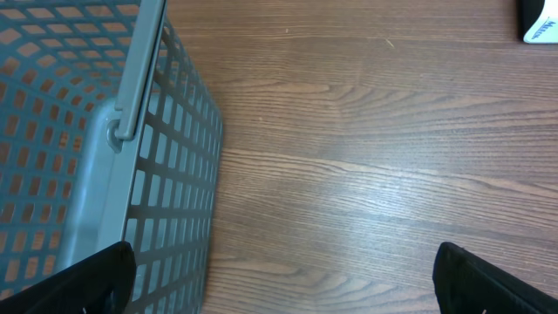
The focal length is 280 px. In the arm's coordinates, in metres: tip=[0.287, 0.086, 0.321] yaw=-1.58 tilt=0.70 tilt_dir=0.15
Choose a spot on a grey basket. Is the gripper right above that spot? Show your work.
Grey basket: at (140, 123)
Where the gripper would land: (310, 234)
Error right in the picture ≈ -0.104 m
Error up in the picture ≈ 0.077 m
Picture right, in the arm's axes = (cos(yaw), sin(yaw)) = (cos(-1.58), sin(-1.58)) = (-0.009, -1.000)
Picture up, in the arm's axes = (-sin(yaw), cos(yaw)) = (1.000, -0.009)
Move = error right * picture right + error up * picture up = -0.104 * (-0.009, -1.000) + 0.077 * (1.000, -0.009) = (0.078, 0.103) m
Goal = tip + move = (0.287, 0.086) + (0.078, 0.103) = (0.365, 0.189) m
Length of the move = sqrt(0.078^2 + 0.103^2) = 0.129 m
Lined up (within 0.02 m)? 0.129 >= 0.02, so no
